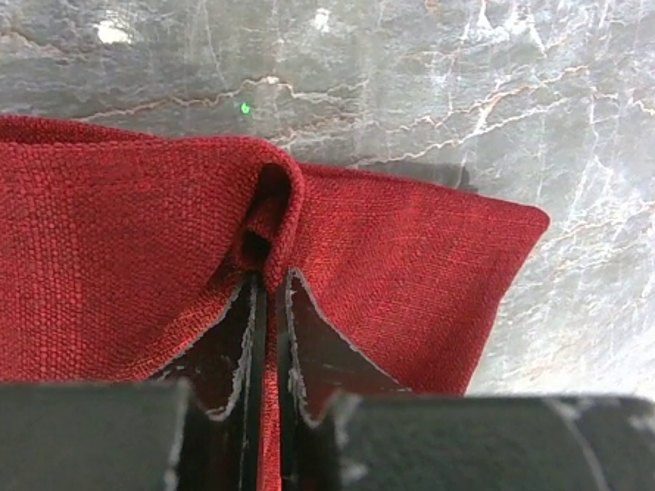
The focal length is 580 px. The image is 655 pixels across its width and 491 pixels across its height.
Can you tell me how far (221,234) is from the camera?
14.4cm

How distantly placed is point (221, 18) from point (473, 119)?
0.09 m

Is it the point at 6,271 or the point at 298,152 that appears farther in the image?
the point at 298,152

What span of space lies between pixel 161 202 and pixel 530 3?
4.78 inches

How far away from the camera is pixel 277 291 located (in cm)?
13.6

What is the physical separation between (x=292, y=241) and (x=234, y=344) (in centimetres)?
6.2

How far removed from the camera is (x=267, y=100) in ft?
0.46

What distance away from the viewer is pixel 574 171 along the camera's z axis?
223mm

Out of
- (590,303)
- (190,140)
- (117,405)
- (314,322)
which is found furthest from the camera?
(590,303)

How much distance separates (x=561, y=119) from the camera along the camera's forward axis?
0.668 feet

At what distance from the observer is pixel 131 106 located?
0.12m

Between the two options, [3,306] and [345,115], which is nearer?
[3,306]

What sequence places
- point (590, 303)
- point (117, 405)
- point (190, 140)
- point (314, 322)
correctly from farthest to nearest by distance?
point (590, 303)
point (190, 140)
point (314, 322)
point (117, 405)

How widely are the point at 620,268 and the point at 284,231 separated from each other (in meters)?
0.20

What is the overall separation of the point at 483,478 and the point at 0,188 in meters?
0.11

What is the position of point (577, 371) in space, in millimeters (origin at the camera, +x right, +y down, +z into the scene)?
(129, 65, 314)

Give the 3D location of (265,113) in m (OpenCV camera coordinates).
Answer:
(-0.016, -0.033, 0.142)

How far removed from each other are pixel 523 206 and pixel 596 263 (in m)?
0.08

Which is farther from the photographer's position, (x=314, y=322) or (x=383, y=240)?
(x=383, y=240)

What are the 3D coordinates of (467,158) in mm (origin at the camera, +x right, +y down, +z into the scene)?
(44, -28, 188)

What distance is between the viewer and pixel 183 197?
135mm

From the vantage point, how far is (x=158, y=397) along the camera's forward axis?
35 mm

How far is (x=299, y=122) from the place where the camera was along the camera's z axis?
14.8 cm
